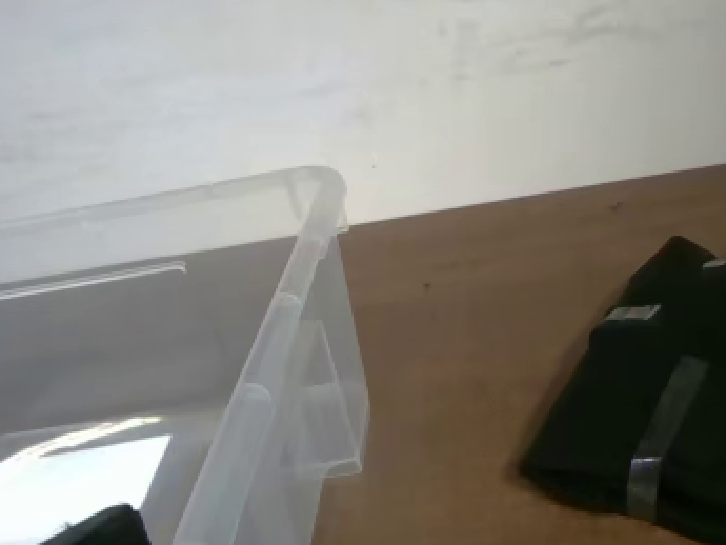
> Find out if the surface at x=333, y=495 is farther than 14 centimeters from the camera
Yes.
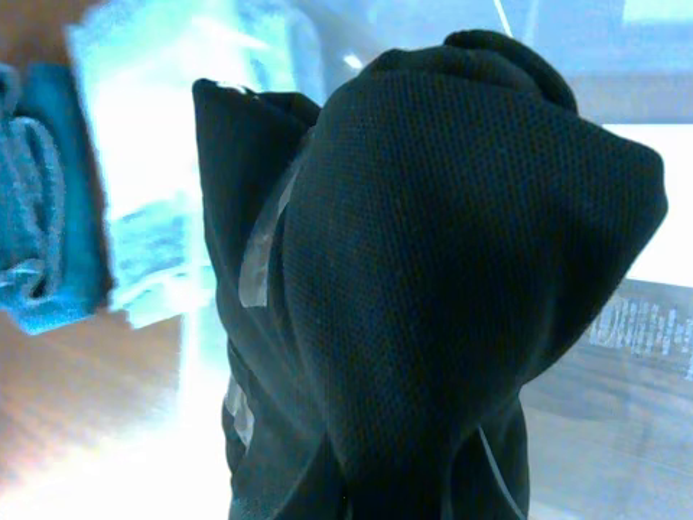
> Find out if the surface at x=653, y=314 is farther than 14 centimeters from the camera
Yes.
